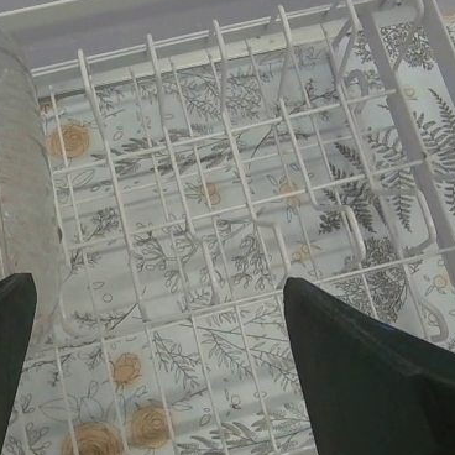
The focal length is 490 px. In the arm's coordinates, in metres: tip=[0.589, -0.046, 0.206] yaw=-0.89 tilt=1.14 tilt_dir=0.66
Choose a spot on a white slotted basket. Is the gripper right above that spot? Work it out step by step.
White slotted basket: at (160, 416)
Spot straight below the gripper: (148, 324)
Offset right in the image ≈ 0.009 m
Offset up in the image ≈ -0.057 m
Image right, in the arm's axes = (cos(yaw), sin(yaw)) = (cos(-0.89), sin(-0.89)) = (0.629, -0.777)
Image up, in the arm's axes = (-sin(yaw), cos(yaw)) = (0.777, 0.629)
Move = offset right × image right + offset up × image up = 0.009 × (0.629, -0.777) + (-0.057) × (0.777, 0.629) = (-0.039, -0.043) m
Goal = tip + move = (0.589, -0.046) + (-0.039, -0.043) = (0.550, -0.089) m
Distance to move = √((-0.039)² + (-0.043)²) = 0.058 m
Lined up (within 0.02 m)? 0.058 ≥ 0.02, so no
